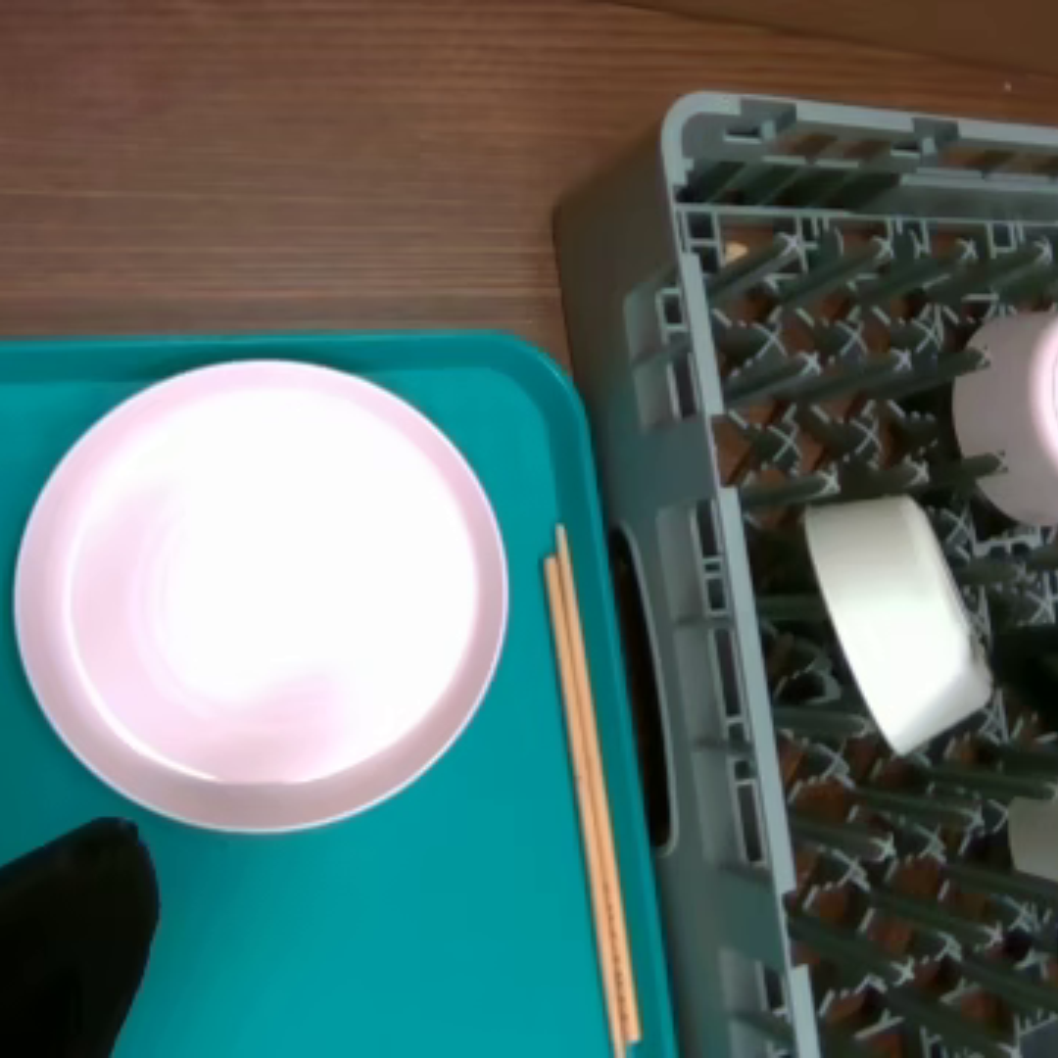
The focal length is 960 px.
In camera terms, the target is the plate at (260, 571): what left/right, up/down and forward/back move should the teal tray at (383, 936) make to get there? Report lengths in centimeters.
4.9 left, then 15.3 up, then 0.8 back
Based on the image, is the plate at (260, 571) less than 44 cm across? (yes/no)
Yes
